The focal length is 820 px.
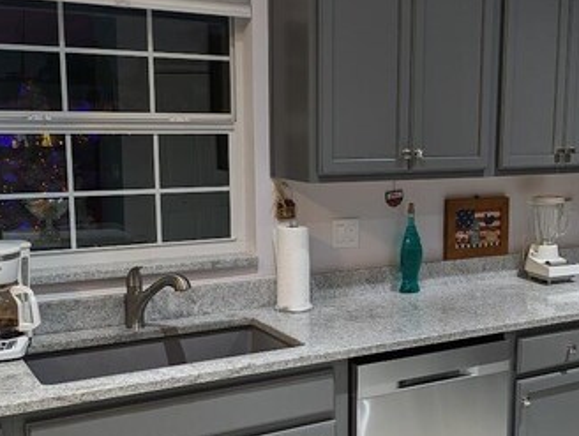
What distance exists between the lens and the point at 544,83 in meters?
3.16

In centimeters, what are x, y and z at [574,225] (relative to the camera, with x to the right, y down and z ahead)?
(134, 3, 373)

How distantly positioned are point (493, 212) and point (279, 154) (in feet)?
3.49

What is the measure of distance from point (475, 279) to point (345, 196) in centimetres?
73

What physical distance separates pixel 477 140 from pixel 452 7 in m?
0.49

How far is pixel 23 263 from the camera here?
2.48 meters

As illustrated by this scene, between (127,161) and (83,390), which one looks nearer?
(83,390)

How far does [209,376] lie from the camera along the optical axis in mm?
2286

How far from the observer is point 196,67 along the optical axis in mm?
3024

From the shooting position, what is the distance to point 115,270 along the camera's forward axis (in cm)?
284

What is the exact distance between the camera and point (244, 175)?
3084 millimetres

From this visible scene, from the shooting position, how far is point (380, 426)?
256 centimetres

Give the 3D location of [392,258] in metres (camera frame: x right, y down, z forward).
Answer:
(0.42, 0.17, 3.32)

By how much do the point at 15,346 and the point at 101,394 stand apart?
1.27 ft

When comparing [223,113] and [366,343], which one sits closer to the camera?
[366,343]

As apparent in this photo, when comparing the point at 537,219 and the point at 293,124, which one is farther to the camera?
the point at 537,219

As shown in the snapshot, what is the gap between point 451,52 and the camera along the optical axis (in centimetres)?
295

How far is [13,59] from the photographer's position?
9.02ft

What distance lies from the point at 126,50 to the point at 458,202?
1.44m

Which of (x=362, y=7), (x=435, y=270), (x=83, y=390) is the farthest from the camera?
(x=435, y=270)

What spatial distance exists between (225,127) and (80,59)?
1.78 ft

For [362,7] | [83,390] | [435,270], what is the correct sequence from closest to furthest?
[83,390] → [362,7] → [435,270]

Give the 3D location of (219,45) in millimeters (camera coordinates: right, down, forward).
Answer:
(-245, -624, 3037)
